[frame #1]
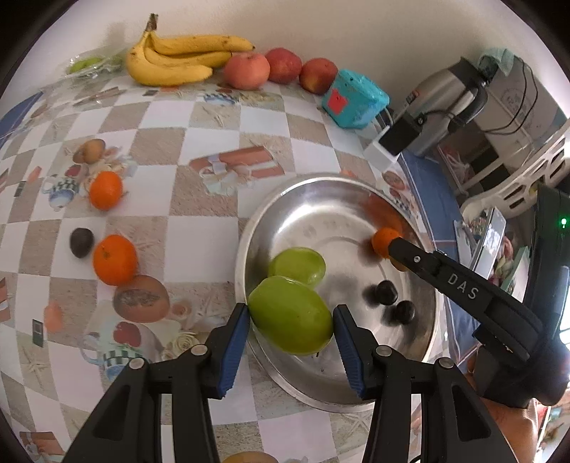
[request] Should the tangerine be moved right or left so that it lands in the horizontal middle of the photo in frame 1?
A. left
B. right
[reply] B
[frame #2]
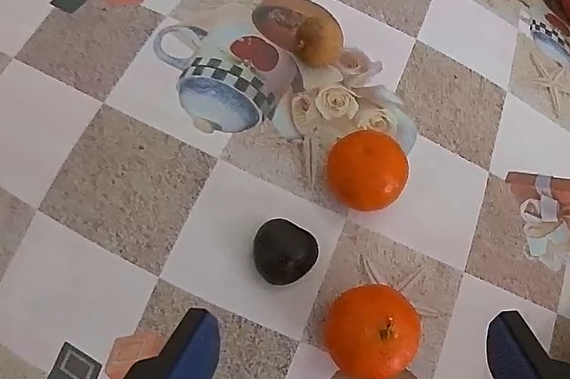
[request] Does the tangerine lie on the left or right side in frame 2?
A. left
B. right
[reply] B
